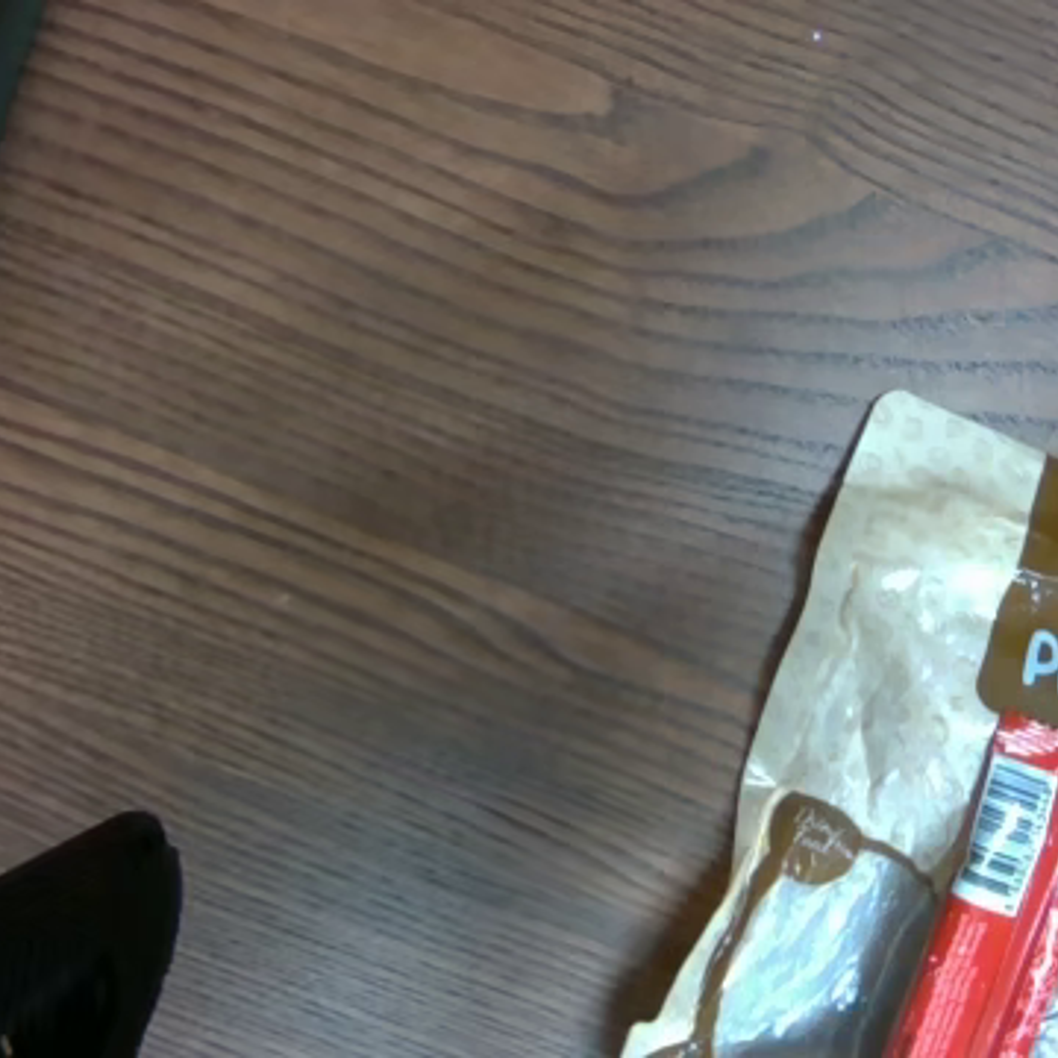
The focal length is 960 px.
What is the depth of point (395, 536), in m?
0.236
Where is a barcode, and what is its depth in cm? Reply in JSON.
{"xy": [1021, 789], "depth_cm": 20.9}
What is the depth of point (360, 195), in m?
0.229
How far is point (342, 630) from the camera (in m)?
0.238
